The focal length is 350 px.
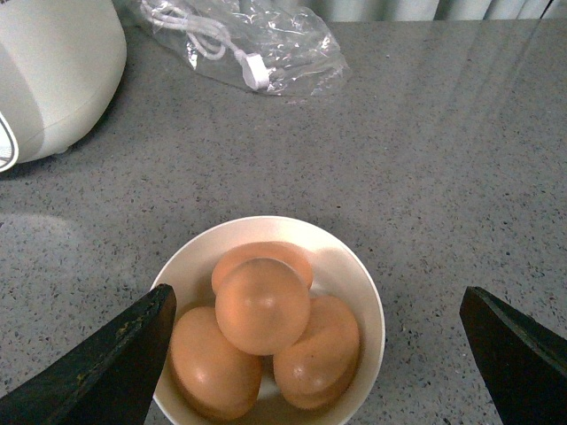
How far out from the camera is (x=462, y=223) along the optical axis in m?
0.263

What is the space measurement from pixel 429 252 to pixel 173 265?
172 mm

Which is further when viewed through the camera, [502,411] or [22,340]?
[22,340]

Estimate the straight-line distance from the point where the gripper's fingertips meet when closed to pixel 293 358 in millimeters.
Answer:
76

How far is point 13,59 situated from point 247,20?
0.232m

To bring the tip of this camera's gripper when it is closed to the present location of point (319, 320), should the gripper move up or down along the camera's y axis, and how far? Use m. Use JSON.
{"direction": "down", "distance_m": 0.028}

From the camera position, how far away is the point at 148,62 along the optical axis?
38.5 cm

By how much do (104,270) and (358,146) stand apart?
224 millimetres

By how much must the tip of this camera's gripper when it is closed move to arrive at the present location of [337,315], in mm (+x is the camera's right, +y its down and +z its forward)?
(19, 27, 76)

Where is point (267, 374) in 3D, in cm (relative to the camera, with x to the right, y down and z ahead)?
(-0.9, 8.5, 19.0)

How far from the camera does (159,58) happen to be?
390mm

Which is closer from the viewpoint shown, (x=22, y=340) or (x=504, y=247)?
(x=22, y=340)

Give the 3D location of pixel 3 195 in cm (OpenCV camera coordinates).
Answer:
(-21.7, -1.7, 27.1)

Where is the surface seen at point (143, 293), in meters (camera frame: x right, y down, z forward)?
(-0.090, 0.049, 0.225)

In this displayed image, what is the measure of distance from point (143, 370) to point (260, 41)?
1.132 ft

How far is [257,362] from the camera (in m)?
0.173

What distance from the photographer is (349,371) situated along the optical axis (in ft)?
0.544

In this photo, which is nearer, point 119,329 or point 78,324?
point 119,329

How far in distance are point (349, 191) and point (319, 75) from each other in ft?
0.460

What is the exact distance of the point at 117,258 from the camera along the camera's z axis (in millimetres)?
240

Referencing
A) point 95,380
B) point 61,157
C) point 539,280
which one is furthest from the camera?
point 61,157

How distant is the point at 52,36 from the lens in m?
0.230

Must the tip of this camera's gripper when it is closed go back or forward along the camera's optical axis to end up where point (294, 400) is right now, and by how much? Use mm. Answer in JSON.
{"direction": "forward", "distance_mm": 63}

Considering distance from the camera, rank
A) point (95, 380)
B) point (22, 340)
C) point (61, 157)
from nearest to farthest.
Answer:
point (95, 380) < point (22, 340) < point (61, 157)

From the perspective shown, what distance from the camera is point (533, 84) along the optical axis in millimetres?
378

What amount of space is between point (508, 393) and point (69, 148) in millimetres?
341

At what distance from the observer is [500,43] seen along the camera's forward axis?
16.92 inches
